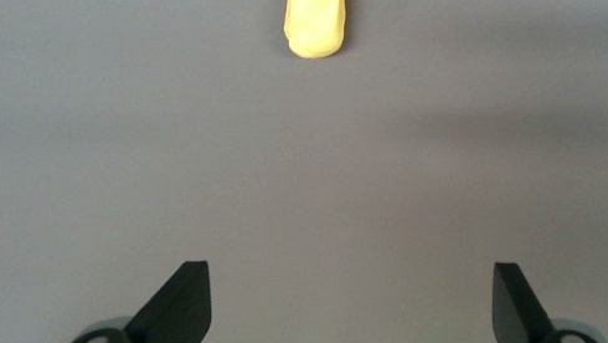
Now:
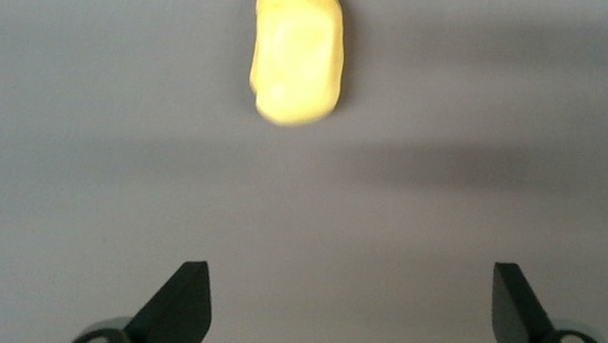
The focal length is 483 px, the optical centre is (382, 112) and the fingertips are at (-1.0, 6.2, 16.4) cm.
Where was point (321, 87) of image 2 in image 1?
[331, 33]
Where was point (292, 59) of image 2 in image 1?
[313, 14]
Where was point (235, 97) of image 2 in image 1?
[272, 43]
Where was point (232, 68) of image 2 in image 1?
[271, 22]
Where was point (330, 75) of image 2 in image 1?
[337, 25]
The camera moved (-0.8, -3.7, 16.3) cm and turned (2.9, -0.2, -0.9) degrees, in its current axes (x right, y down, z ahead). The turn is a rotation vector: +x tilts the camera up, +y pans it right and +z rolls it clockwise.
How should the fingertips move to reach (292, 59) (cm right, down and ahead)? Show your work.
Match in image 1: (313, 14)
Lens distortion: small
Without the rotation = (313, 14) rotated by (-2.9, 0.2, 0.9) degrees = (317, 38)
Disparity in x = 317 − 292 = 25 px
Pixels from centre = 317 − 382 = -65 px
Depth = (focal length × move right − pixels from centre × move ahead) / disparity = (483 × (-0.8) − (-65) × 16.3) / 25 = (-386.4 − (-1059.5)) / 25 = 673.1 / 25 = 26.9 cm
Right of the camera = (x − centre x) × depth / focal length = (292 − 382) × 26.9 / 483 = -5.0 cm
Down from the camera = (y − centre y) × depth / focal length = (59 − 112) × 26.9 / 483 = -3.0 cm
Offset = (right, down, depth) − fingertips = (-5.0, -3.0, 26.9) − (-1.0, 6.2, 16.4) = (-4.0, -9.2, 10.5) cm
Is that point where the fingertips would close? no
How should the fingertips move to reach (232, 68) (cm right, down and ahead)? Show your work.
Match in image 1: (271, 22)
Lens distortion: small
Without the rotation = (271, 22) rotated by (-2.9, 0.2, 0.9) degrees = (275, 45)
Disparity in x = 275 − 232 = 43 px
Pixels from centre = 275 − 382 = -107 px
Depth = (focal length × move right − pixels from centre × move ahead) / disparity = (483 × (-0.8) − (-107) × 16.3) / 43 = (-386.4 − (-1744.1)) / 43 = 1357.7 / 43 = 31.6 cm
Right of the camera = (x − centre x) × depth / focal length = (232 − 382) × 31.6 / 483 = -9.8 cm
Down from the camera = (y − centre y) × depth / focal length = (68 − 112) × 31.6 / 483 = -2.9 cm
Offset = (right, down, depth) − fingertips = (-9.8, -2.9, 31.6) − (-1.0, 6.2, 16.4) = (-8.8, -9.1, 15.2) cm
Is that point where the fingertips would close? no
